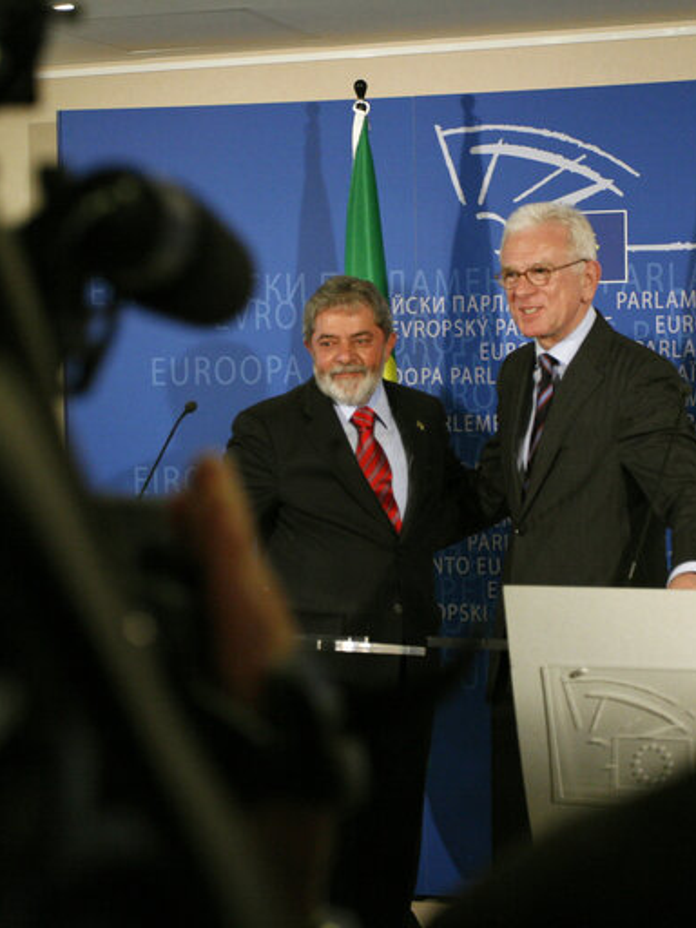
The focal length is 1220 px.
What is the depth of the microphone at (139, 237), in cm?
46.6
